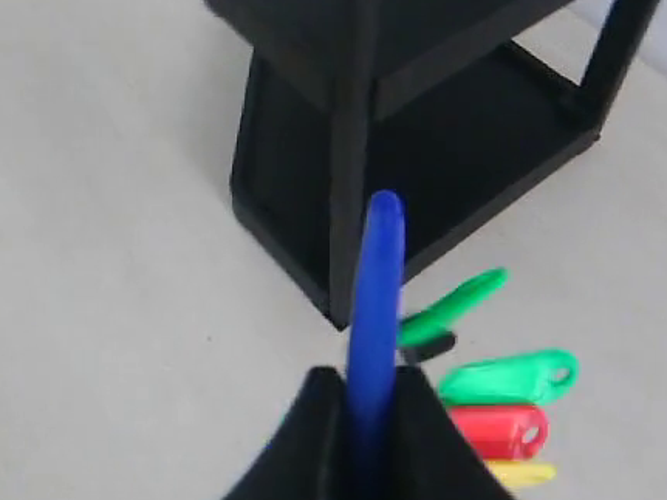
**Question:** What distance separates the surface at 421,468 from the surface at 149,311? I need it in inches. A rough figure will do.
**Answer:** 14 inches

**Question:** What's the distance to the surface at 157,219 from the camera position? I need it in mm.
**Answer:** 460 millimeters

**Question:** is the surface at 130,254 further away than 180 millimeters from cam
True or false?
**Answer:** true

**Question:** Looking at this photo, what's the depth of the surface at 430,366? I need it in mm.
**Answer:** 407 millimeters

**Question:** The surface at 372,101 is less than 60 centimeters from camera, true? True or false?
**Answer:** true

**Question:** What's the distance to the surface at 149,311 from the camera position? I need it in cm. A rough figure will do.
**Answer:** 42 centimeters

